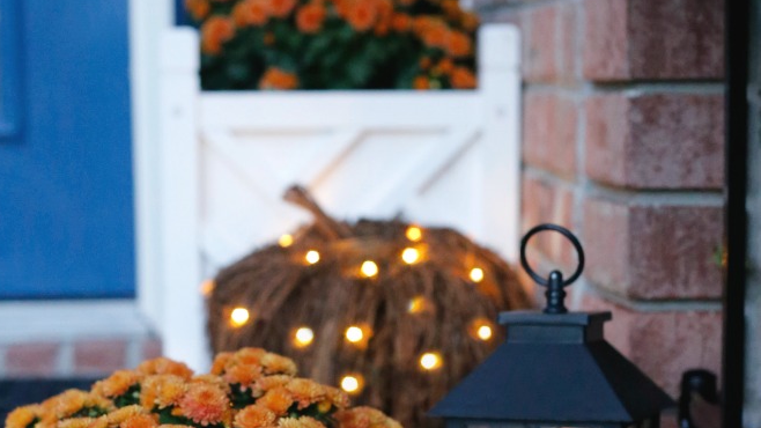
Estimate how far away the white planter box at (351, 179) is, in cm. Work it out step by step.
Edge pixels: (159, 195), (519, 195)
Actual size ≈ 29.7 cm
Size in the image = 519 - 159 = 360 px
Focal length ≈ 2850 px
Distance from the camera = focal length * actual size / size in the image = 2850 * 29.7 / 360 = 235.1 cm
